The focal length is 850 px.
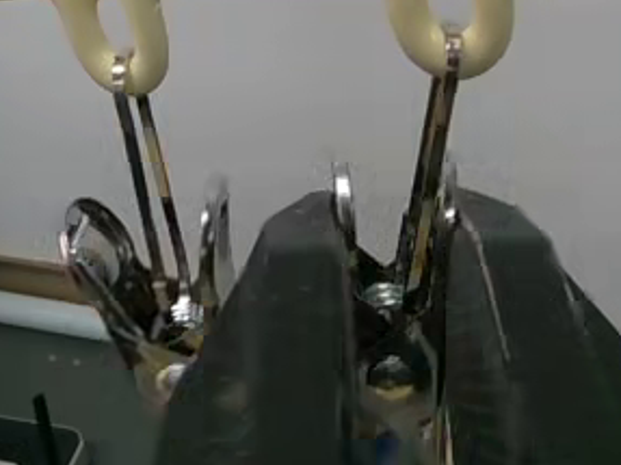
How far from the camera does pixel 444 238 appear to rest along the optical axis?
3.84 inches

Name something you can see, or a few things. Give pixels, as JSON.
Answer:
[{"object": "clip", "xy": [423, 442]}]

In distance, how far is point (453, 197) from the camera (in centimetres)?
9.9

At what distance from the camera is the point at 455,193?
0.325 feet

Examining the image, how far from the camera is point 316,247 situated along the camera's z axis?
0.085 meters

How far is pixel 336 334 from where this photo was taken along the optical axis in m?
0.073

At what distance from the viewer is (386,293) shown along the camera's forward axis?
0.340 feet
